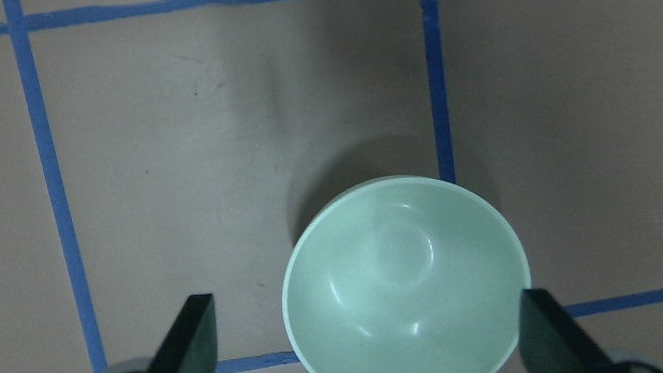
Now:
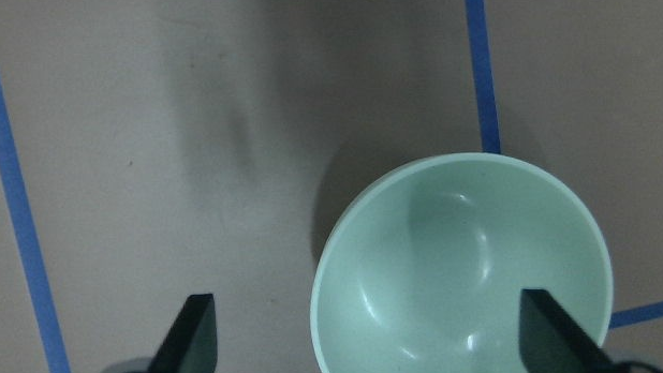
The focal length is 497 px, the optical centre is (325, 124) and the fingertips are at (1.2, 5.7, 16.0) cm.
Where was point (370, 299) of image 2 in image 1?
[337, 288]
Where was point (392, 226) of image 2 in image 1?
[354, 230]
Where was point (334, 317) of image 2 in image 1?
[304, 302]
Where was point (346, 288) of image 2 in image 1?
[315, 279]
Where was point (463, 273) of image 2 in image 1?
[413, 272]
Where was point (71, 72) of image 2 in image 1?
[99, 97]
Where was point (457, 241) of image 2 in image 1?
[407, 246]
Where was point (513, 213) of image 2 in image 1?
[450, 227]
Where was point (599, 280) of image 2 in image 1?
[519, 282]
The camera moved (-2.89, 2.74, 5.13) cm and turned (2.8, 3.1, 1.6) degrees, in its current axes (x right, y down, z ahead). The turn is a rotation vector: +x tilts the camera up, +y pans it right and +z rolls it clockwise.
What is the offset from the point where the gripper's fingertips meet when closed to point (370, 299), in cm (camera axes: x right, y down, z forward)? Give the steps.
In image 1: (337, 288)
Lens distortion: small
With the camera's turn undone = (337, 288) rotated by (-2.8, -3.1, -1.6) degrees = (315, 315)
Parallax in x = 315 - 370 = -55 px
Pixels from centre = 315 - 325 = -10 px
Depth = (focal length · move right - pixels from centre · move ahead) / parallax = (497 · (-2.89) - (-10) · 5.13) / (-55) = (-1436.33 - (-51.3)) / (-55) = -1385.03 / (-55) = 25.2 cm
Right of the camera = (x - centre x) · depth / focal length = (370 - 325) · 25.2 / 497 = 2.3 cm
Down from the camera = (y - centre y) · depth / focal length = (299 - 124) · 25.2 / 497 = 8.9 cm
From the fingertips = (right, down, depth) - fingertips = (2.3, 8.9, 25.2) - (1.2, 5.7, 16.0) = (1.1, 3.2, 9.2) cm
Would closing now pinch that exact spot? no
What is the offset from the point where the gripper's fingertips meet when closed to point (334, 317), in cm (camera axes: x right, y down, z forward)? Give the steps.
In image 1: (304, 302)
Lens distortion: small
With the camera's turn undone = (304, 302) rotated by (-2.8, -3.1, -1.6) degrees = (282, 332)
Parallax in x = 282 - 334 = -52 px
Pixels from centre = 282 - 325 = -43 px
Depth = (focal length · move right - pixels from centre · move ahead) / parallax = (497 · (-2.89) - (-43) · 5.13) / (-52) = (-1436.33 - (-220.59)) / (-52) = -1215.74 / (-52) = 23.4 cm
Right of the camera = (x - centre x) · depth / focal length = (334 - 325) · 23.4 / 497 = 0.4 cm
Down from the camera = (y - centre y) · depth / focal length = (317 - 124) · 23.4 / 497 = 9.1 cm
From the fingertips = (right, down, depth) - fingertips = (0.4, 9.1, 23.4) - (1.2, 5.7, 16.0) = (-0.8, 3.4, 7.4) cm
Would closing now pinch that exact spot? no
